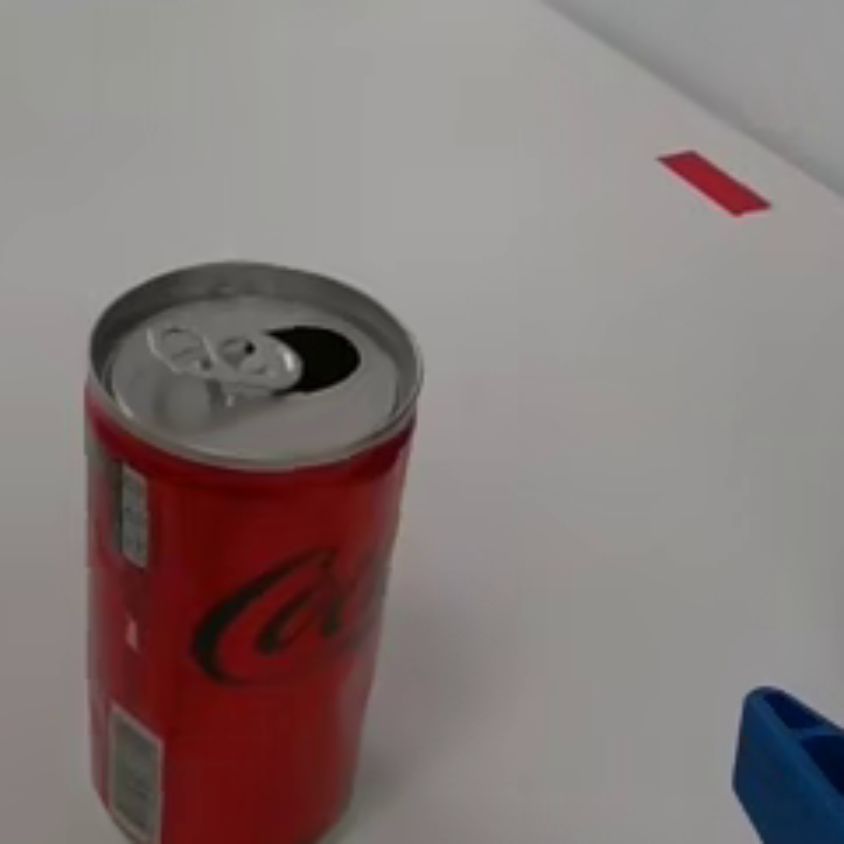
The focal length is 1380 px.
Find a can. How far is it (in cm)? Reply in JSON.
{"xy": [246, 478], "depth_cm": 19.6}
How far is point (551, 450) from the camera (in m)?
0.364
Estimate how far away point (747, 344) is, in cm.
40.9
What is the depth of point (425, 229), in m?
0.455
